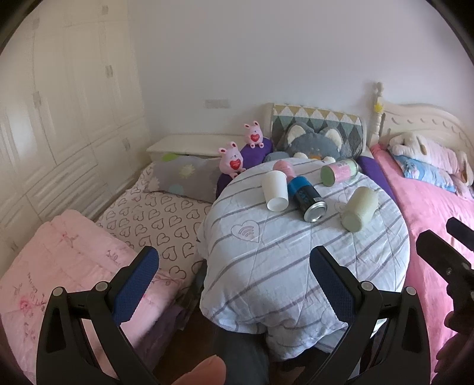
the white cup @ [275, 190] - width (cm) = 6
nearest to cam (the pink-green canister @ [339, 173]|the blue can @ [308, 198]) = blue can
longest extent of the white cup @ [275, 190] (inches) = 4
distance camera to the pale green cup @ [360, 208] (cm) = 34
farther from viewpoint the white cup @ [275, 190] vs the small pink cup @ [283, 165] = small pink cup
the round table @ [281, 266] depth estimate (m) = 0.32
